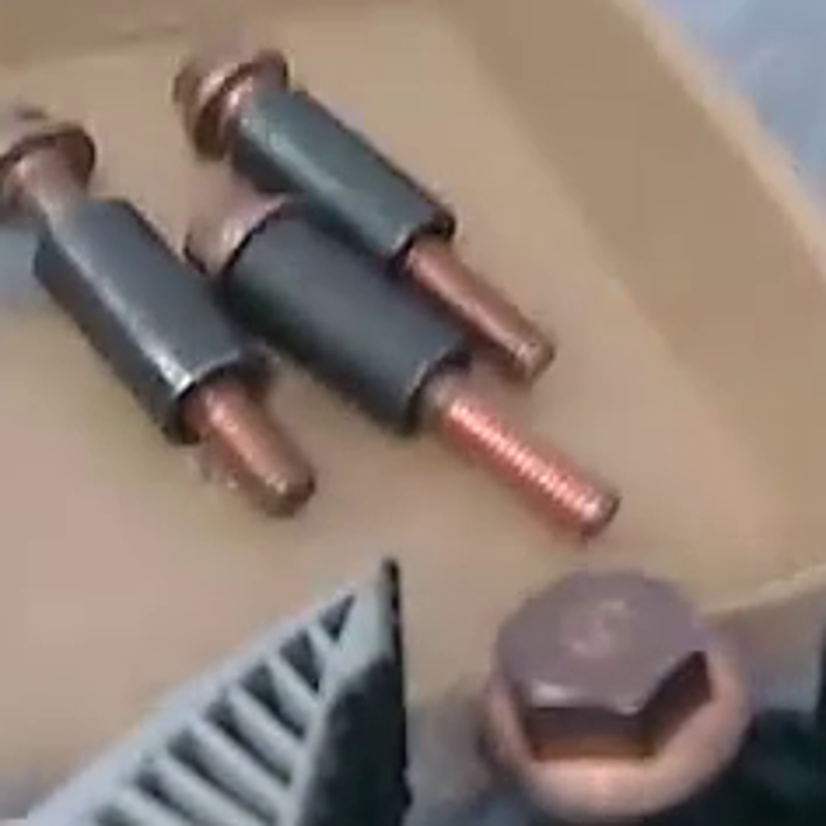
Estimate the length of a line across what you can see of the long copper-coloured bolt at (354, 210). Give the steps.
True size: about 7.4 cm
Edge pixels: (191, 61), (537, 377)
Size in pixels = sqrt((537 - 191)^2 + (377 - 61)^2) = 469 px
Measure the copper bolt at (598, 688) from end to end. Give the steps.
True size: about 2.0 cm
Edge pixels: (521, 605), (695, 792)
Size in pixels = sqrt((695 - 521)^2 + (792 - 605)^2) = 255 px
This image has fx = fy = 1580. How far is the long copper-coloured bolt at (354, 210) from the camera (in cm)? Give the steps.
Depth = focal length * true size / size in pixels = 1580 * 7.4 / 469 = 24.9 cm
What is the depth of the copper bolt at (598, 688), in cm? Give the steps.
Depth = focal length * true size / size in pixels = 1580 * 2.0 / 255 = 12.4 cm
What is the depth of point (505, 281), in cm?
26.3
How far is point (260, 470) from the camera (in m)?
0.213
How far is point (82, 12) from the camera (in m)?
0.269
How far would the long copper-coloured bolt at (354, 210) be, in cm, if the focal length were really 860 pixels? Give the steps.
Depth = focal length * true size / size in pixels = 860 * 7.4 / 469 = 13.6 cm
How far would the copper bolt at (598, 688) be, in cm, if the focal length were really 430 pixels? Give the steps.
Depth = focal length * true size / size in pixels = 430 * 2.0 / 255 = 3.4 cm
